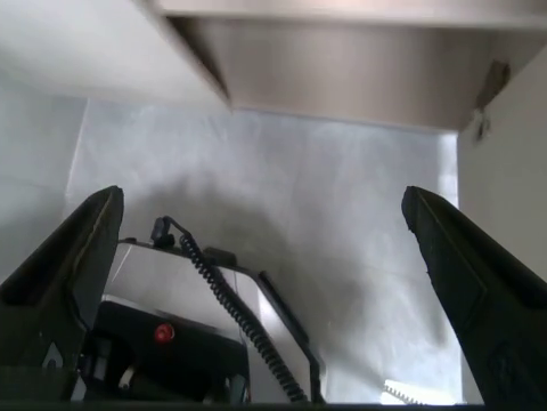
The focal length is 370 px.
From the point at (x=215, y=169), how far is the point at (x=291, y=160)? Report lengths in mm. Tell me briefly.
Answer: The point at (x=215, y=169) and the point at (x=291, y=160) sit about 164 mm from each other.
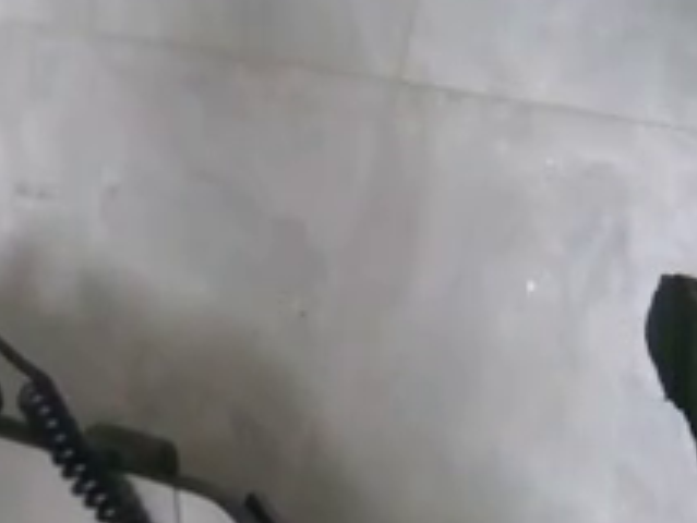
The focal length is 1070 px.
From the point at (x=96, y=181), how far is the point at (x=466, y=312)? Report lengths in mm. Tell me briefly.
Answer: The point at (x=96, y=181) and the point at (x=466, y=312) sit about 296 mm from each other.
